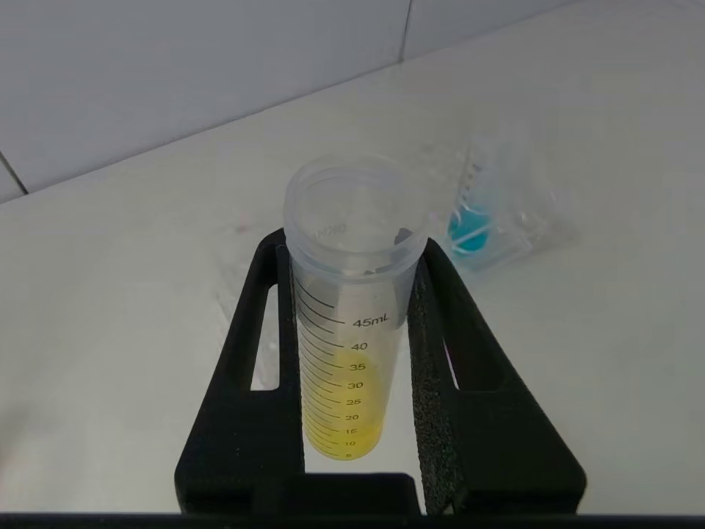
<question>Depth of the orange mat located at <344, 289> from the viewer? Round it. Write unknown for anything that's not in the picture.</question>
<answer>unknown</answer>
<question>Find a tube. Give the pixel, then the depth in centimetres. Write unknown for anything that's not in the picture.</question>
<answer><346, 382>, 13 centimetres</answer>
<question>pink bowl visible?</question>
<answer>No.</answer>
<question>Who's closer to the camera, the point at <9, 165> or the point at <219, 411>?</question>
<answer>The point at <219, 411>.</answer>
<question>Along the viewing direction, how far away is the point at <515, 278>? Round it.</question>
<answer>38 centimetres.</answer>
